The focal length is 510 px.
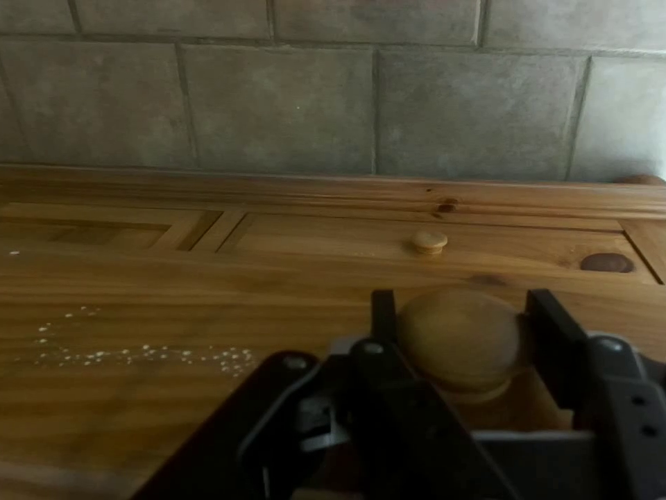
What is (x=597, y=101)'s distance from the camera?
73.0 centimetres

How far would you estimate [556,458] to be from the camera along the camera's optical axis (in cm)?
8.8

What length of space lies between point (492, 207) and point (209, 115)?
477mm

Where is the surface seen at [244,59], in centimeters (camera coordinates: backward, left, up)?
(-79.6, 13.4, 29.2)

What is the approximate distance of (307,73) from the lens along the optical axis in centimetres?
78.8

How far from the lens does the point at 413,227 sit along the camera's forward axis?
0.681 metres

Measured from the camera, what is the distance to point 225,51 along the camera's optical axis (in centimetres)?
79.6

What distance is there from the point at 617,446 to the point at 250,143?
826mm

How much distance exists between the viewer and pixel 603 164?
77.2 cm

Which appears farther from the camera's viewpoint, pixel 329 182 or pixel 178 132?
pixel 178 132

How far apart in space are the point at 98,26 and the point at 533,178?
71.8cm

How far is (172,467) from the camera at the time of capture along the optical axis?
9.0 centimetres

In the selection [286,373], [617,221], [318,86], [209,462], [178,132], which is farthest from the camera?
[178,132]

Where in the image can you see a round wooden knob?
[459,340]

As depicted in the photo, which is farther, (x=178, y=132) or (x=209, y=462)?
(x=178, y=132)

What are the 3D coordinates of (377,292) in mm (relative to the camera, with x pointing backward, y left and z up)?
(-164, -14, -14)

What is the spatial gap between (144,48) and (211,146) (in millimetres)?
173

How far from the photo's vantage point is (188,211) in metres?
0.765
